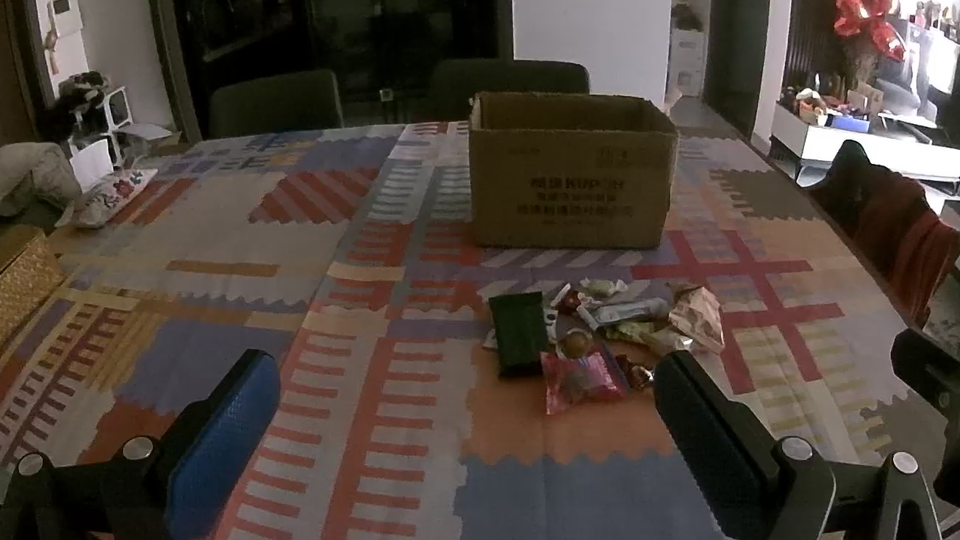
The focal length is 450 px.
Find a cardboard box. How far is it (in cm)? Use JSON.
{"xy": [564, 168], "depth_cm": 47.6}
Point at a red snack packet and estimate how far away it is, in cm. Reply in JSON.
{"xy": [572, 380], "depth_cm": 35.0}
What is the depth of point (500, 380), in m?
0.38
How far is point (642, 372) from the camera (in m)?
0.36
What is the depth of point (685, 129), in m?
0.87
